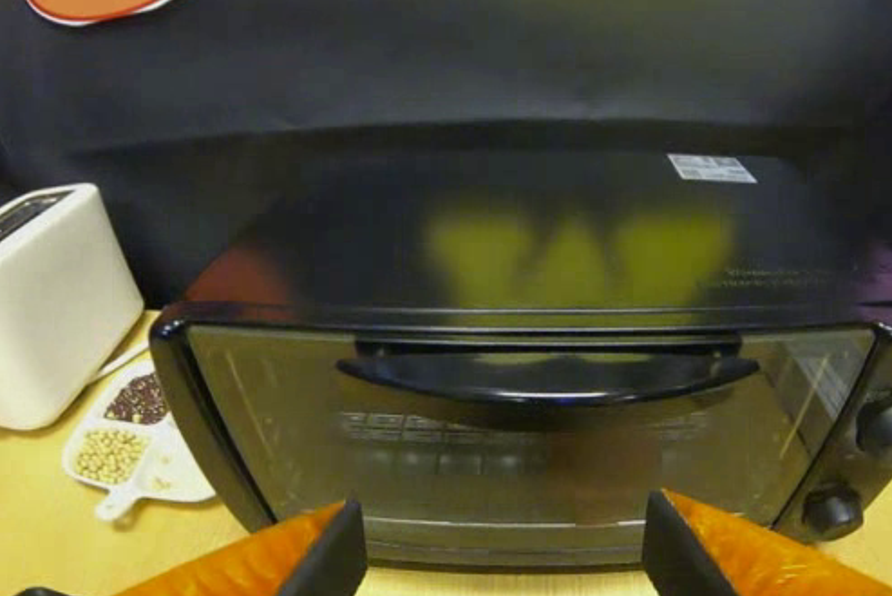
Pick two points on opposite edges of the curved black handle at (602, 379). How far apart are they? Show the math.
Real size ≈ 12.4 cm
Opposite edges: (360, 379), (742, 379)
Apparent size = 742 − 360 = 382 px
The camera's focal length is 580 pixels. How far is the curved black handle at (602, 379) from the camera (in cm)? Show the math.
Depth = focal length × real size ÷ apparent size = 580 × 12.4 ÷ 382 = 18.8 cm
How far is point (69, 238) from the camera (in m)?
0.378
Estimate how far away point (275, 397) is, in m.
0.196
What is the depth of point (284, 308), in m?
0.187
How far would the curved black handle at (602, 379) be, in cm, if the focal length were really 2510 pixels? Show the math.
Depth = focal length × real size ÷ apparent size = 2510 × 12.4 ÷ 382 = 81.5 cm
